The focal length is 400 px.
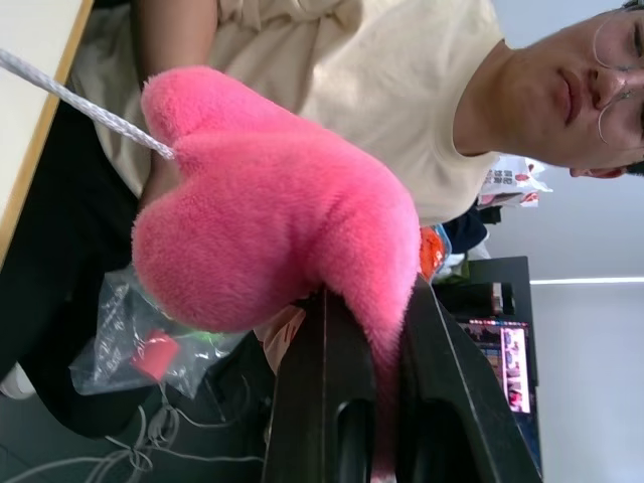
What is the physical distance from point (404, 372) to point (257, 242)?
0.03m

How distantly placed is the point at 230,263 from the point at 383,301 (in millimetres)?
29

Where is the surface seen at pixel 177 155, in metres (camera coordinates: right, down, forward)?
(-0.029, -0.018, 0.083)

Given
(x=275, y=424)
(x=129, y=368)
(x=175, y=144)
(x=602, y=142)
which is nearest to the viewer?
(x=275, y=424)

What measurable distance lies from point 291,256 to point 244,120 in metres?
0.04

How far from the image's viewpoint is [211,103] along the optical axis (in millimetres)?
93

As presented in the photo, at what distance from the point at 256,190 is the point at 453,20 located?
0.47 metres

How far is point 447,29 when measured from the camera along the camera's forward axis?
43.9 cm

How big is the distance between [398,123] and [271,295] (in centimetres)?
43.5

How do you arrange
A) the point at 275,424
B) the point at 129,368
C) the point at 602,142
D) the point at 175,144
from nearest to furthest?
the point at 275,424 < the point at 175,144 < the point at 602,142 < the point at 129,368

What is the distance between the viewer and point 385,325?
64 mm

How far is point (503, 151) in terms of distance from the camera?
47.5cm

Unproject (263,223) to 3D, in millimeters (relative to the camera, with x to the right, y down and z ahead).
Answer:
(-10, -3, 71)

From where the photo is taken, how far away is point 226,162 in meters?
0.08

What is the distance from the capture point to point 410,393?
0.06 m

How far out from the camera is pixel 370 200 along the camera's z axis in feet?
0.22

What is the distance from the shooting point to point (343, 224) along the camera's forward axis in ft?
0.22

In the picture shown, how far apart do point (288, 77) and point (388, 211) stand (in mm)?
425

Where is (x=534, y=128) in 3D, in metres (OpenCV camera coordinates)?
(0.226, -0.117, 0.408)

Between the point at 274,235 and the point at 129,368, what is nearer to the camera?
the point at 274,235

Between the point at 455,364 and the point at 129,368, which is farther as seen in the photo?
the point at 129,368

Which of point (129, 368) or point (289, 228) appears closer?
point (289, 228)

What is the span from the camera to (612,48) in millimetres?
347
